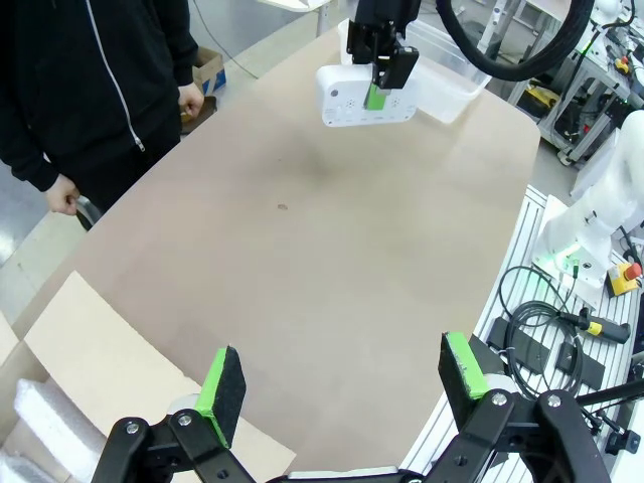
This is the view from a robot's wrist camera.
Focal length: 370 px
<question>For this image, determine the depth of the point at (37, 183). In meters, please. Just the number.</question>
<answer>0.592</answer>
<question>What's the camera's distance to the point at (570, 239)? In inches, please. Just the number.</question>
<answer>27.1</answer>
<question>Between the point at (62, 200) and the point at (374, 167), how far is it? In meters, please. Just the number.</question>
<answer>0.659</answer>
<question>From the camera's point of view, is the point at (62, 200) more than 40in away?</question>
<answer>no</answer>
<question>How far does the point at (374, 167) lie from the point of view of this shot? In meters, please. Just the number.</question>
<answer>0.635</answer>
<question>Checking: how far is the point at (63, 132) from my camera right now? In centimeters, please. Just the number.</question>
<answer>53.4</answer>
